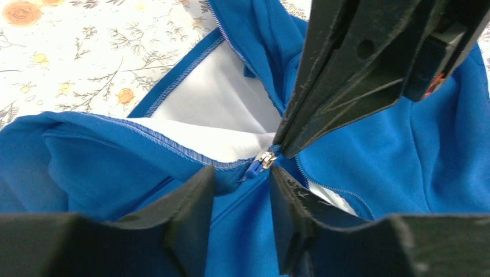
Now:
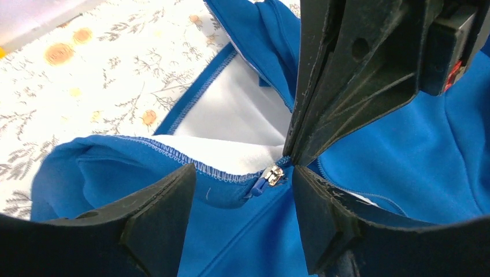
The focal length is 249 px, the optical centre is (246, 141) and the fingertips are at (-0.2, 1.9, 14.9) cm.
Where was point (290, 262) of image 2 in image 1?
[264, 253]
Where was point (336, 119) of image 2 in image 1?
[327, 113]
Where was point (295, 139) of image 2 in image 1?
[288, 129]
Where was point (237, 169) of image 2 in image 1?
[228, 156]
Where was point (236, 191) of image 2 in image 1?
[229, 177]
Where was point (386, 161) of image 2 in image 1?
[356, 160]
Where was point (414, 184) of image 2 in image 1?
[378, 184]
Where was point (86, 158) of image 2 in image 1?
[55, 134]
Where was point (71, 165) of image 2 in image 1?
[35, 140]
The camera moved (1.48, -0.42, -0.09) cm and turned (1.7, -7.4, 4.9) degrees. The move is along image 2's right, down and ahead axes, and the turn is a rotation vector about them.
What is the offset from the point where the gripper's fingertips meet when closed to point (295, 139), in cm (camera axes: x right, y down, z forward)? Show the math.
In image 1: (288, 129)
Lens distortion: small
Corrected for the turn = (288, 129) rotated by (-1.7, 7.4, -4.9) degrees = (321, 131)
Disparity in x = 321 - 295 = 26 px
Pixels from centre = 321 - 246 = 75 px
Depth = (focal length * move right - pixels from centre * move ahead) / disparity = (249 * 1.48 - 75 * (-0.09)) / 26 = (368.52 - (-6.75)) / 26 = 375.27 / 26 = 14.4 cm
Right of the camera = (x - centre x) * depth / focal length = (295 - 246) * 14.4 / 249 = 2.8 cm
Down from the camera = (y - centre y) * depth / focal length = (139 - 141) * 14.4 / 249 = -0.1 cm
Offset = (right, down, depth) - fingertips = (2.8, -0.1, 14.4) - (-0.2, 1.9, 14.9) = (3.0, -2.0, -0.5) cm
Between the fingers? maybe
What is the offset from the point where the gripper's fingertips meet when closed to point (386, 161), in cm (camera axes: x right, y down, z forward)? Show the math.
In image 1: (356, 160)
Lens distortion: small, but there's too little parallax to triangulate reliably
Depth by eye ≈ 30.1 cm
Right of the camera ≈ 17.1 cm
Down from the camera ≈ 2.5 cm
Offset = (right, down, depth) - fingertips = (17.1, 2.5, 30.1) - (-0.2, 1.9, 14.9) = (17.3, 0.6, 15.2) cm
Between the fingers? no
